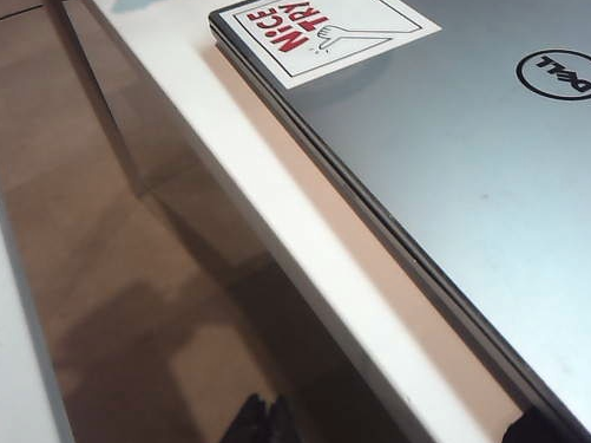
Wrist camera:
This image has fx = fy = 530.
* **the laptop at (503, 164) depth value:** 205 millimetres
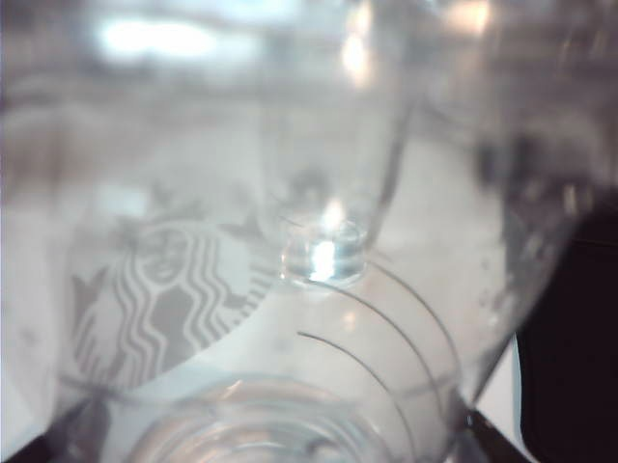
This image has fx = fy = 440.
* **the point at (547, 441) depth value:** 162 millimetres
